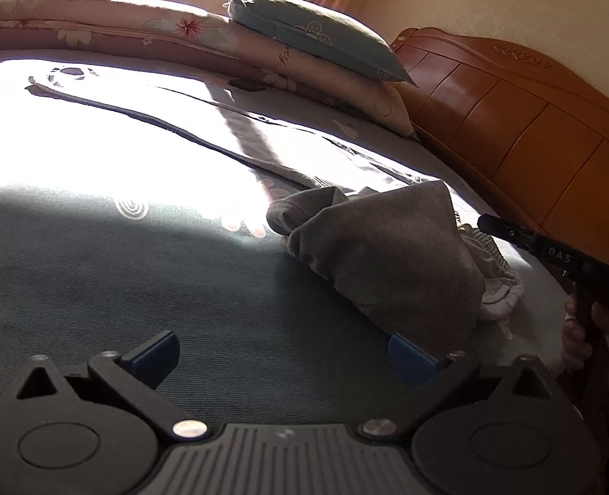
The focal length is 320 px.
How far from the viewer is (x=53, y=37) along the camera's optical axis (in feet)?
2.040

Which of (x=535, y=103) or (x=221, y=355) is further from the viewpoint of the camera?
(x=535, y=103)

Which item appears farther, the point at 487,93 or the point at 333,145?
the point at 487,93

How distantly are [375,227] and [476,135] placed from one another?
1.074m

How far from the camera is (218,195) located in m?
0.340

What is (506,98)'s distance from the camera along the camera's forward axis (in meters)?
0.958

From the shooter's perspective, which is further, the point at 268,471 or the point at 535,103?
the point at 535,103

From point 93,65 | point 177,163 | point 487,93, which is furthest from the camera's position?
point 487,93

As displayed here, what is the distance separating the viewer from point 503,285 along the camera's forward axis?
449 millimetres

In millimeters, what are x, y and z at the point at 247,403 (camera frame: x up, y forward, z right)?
(-96, 181, -34)

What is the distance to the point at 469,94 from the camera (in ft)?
3.619

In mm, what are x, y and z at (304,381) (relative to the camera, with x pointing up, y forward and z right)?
(-92, 210, 1)

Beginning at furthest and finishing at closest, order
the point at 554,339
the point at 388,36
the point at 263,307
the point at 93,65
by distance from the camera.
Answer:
the point at 388,36 → the point at 93,65 → the point at 554,339 → the point at 263,307

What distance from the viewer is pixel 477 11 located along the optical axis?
45.83 inches

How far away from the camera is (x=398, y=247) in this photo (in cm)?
24.8

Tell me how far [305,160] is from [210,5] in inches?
89.28

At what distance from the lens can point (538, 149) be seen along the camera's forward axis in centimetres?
82.3

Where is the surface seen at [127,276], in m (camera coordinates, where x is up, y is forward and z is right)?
(-0.021, 0.210, -0.128)

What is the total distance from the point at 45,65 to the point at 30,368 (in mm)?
824

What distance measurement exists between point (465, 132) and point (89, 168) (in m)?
1.228

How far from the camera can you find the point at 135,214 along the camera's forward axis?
0.260 m

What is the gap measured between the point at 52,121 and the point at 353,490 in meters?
0.500

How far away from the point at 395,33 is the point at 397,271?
214.0cm
